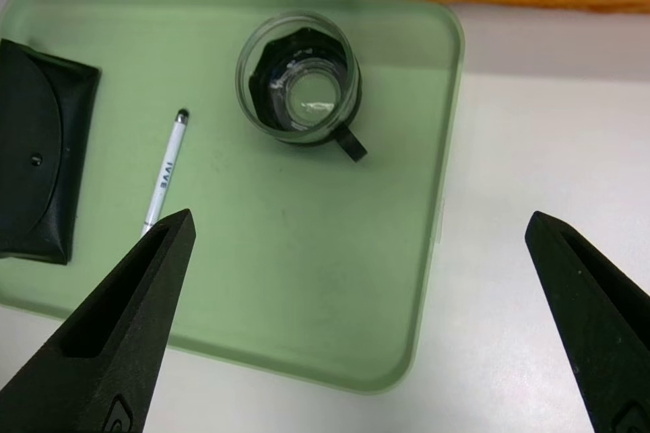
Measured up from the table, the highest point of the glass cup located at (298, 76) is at 5.4 cm.
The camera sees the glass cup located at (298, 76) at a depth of 30.2 cm.
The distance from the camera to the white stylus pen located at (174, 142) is 33.6 cm.
